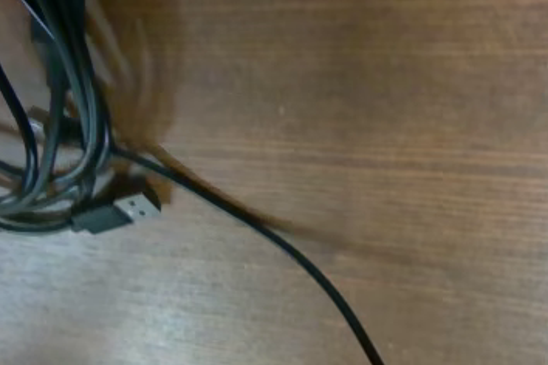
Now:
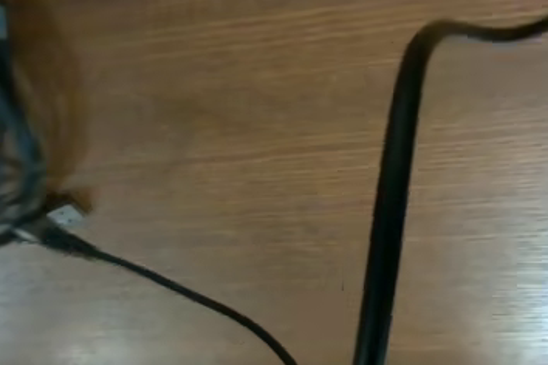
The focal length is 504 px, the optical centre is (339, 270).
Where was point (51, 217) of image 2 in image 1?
[119, 206]
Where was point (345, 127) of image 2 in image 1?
[545, 146]
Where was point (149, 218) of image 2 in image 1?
[241, 224]
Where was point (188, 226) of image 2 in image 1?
[289, 242]
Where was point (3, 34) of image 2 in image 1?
out of view
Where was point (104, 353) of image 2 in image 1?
[167, 363]
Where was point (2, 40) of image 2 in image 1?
out of view
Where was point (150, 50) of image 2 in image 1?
out of view
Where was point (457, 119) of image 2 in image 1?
out of view
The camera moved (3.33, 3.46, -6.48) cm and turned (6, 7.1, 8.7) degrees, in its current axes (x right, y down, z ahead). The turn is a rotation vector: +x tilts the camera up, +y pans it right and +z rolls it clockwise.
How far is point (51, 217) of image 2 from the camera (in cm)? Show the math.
Match in image 1: (119, 206)
Lens distortion: small
With the camera's turn undone = (119, 206) rotated by (-6, -7.1, -8.7) degrees = (38, 297)
Shift in y = 297 − 217 = 80 px
Pixels from centre = 297 − 270 = 27 px
Depth = (focal length × move down − pixels from centre × move ahead) ÷ shift = (504 × 3.46 − 27 × (-6.48)) ÷ 80 = (1743.84 − (-174.96)) ÷ 80 = 1918.8 ÷ 80 = 24.0 cm
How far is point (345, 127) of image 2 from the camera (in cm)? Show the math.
Match in image 1: (545, 146)
Lens distortion: small
With the camera's turn undone = (545, 146) rotated by (-6, -7.1, -8.7) degrees = (456, 181)
Shift in x = 456 − 345 = 111 px
Pixels from centre = 456 − 339 = 117 px
Depth = (focal length × move right − pixels from centre × move ahead) ÷ shift = (504 × 3.33 − 117 × (-6.48)) ÷ 111 = (1678.32 − (-758.16)) ÷ 111 = 2436.48 ÷ 111 = 22.0 cm
